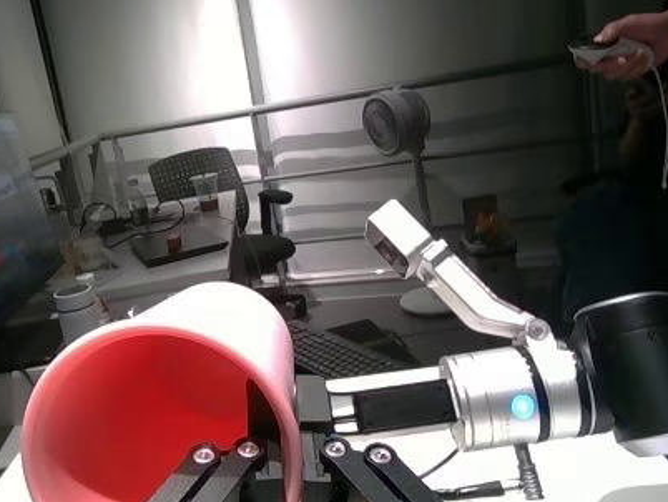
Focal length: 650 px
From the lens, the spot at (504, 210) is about 3.279 metres away.
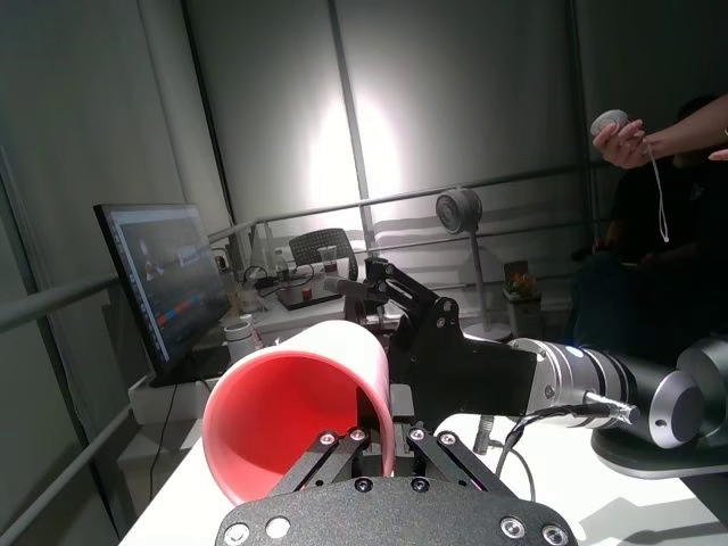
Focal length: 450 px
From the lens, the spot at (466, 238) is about 3.184 metres away.
